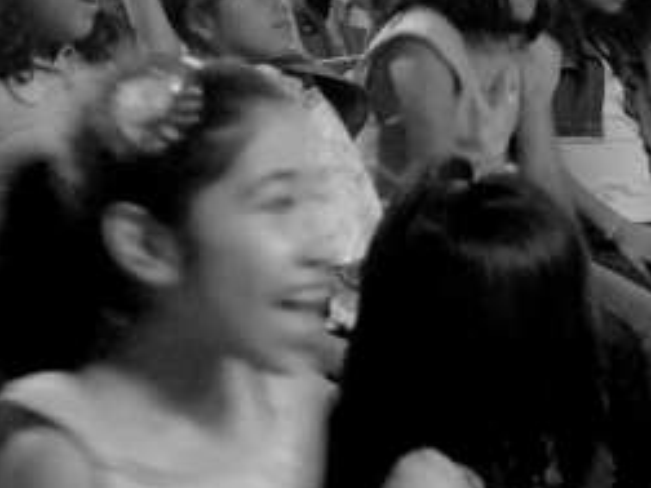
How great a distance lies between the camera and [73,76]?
2.84 meters

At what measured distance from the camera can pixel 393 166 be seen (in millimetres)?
3668

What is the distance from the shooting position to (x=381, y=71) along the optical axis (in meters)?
3.63

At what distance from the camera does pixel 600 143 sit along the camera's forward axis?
395cm

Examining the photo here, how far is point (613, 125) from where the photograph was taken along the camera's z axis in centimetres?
397

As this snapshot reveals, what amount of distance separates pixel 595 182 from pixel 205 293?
7.79 ft

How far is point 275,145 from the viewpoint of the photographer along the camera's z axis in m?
1.65

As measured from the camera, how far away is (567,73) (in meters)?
3.91

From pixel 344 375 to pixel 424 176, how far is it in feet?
0.73

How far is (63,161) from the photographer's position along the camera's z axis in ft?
5.56

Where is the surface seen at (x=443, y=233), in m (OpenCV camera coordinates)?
(0.10, -0.01, 2.05)

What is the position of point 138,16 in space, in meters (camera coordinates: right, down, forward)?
(-0.30, -0.37, 3.66)

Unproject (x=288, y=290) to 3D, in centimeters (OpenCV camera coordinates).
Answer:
(-3, 3, 163)

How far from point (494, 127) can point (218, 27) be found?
466 mm

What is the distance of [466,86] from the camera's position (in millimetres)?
3588
